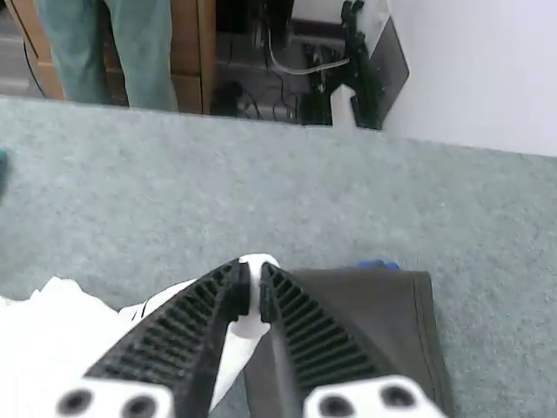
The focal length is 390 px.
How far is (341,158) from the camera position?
47.4 cm

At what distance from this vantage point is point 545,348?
1.272 ft

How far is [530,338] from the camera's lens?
392 millimetres

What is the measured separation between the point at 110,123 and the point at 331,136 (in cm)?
26.6

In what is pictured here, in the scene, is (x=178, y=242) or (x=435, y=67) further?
(x=435, y=67)

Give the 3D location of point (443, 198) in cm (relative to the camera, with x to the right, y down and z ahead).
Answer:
(19.7, -0.6, 46.0)

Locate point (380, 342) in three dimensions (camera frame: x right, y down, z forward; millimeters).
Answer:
(102, 132, 377)

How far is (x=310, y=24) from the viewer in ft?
5.065

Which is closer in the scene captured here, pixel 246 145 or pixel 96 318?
pixel 96 318

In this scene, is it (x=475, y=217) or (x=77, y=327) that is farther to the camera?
(x=475, y=217)

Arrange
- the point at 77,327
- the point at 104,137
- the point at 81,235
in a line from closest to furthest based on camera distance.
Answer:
the point at 77,327
the point at 81,235
the point at 104,137

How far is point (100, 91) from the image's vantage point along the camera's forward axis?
1040mm

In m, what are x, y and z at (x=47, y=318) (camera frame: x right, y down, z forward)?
(-0.205, 0.104, 0.360)

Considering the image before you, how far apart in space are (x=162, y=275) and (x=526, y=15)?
0.662 meters

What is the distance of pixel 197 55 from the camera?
1.143m

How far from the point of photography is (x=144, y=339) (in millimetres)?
90

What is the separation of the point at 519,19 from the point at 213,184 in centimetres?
56.6

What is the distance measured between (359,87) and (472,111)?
1.856 feet

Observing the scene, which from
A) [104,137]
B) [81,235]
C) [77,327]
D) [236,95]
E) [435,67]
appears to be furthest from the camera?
[236,95]

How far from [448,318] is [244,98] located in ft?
3.739

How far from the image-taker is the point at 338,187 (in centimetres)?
45.6

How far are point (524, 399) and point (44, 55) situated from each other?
127.6cm

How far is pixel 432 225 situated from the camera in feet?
1.453
